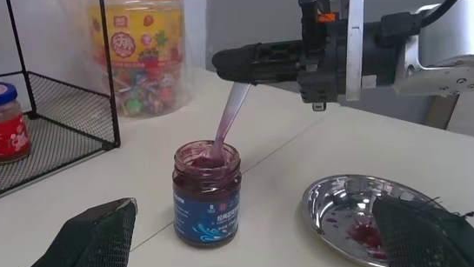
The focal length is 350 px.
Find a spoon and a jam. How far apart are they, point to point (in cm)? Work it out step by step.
Spoon: pixel (229, 121), depth: about 28.0 cm
Jam: pixel (206, 192), depth: about 26.8 cm
Gap across the image: about 6.0 cm
Depth gap = 28.0 - 26.8 = 1.2 cm
Distance = sqrt(gap across the image^2 + depth gap^2) = sqrt(6.0^2 + 1.2^2) = 6.1 cm
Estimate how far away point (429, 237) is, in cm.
7.5
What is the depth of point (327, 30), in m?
0.237
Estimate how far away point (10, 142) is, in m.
0.388
